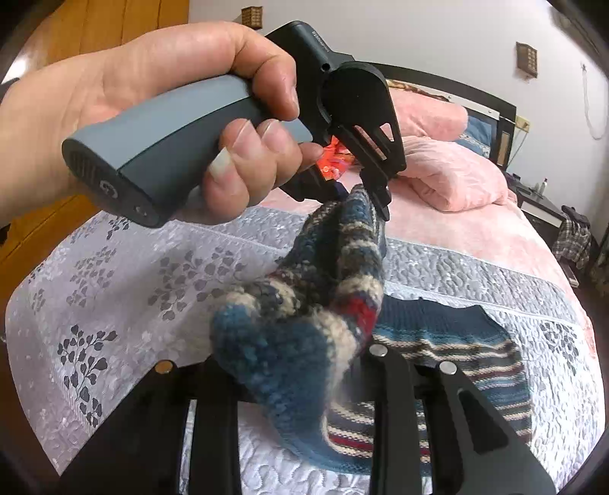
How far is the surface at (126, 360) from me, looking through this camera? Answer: about 9.8 inches
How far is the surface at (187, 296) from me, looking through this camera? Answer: about 14.6 inches
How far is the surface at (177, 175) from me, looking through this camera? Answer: about 3.0 inches
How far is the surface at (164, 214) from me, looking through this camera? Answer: about 3.1 inches
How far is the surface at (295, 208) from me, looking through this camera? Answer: about 25.2 inches
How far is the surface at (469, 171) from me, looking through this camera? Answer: about 23.7 inches
